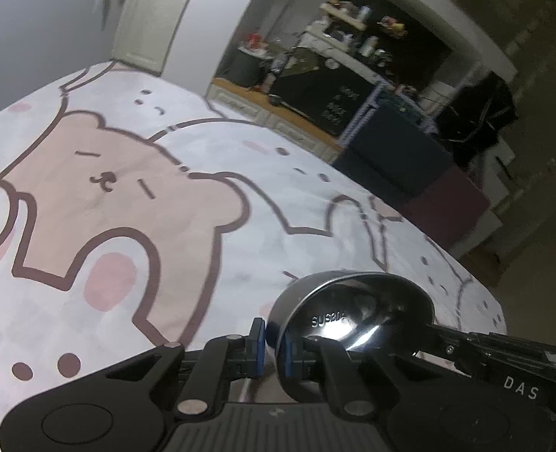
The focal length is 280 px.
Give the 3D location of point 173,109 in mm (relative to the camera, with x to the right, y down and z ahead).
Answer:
(-177, -203, 433)

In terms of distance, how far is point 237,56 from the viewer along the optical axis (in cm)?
176.3

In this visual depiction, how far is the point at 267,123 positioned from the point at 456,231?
168.2 centimetres

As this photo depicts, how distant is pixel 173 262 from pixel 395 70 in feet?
6.796

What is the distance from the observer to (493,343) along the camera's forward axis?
97mm

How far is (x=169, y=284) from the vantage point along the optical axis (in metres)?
0.247

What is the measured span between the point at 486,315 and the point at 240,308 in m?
0.625

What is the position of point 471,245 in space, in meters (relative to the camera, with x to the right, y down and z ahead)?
(1.776, 0.122, 2.166)

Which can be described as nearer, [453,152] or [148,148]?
[148,148]

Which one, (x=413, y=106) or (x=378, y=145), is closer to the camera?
(x=378, y=145)

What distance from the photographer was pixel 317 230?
400 millimetres

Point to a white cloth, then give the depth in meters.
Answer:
(284, 195), 0.415 meters

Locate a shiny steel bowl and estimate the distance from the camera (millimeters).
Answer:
(352, 320), 176 millimeters

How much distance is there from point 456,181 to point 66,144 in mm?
2029

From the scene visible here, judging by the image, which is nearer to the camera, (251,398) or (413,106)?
(251,398)

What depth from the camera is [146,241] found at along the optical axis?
0.263 meters

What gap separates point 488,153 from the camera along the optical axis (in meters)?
1.621

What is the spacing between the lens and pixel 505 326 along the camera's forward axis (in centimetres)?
56.7

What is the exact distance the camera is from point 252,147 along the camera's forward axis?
0.459m
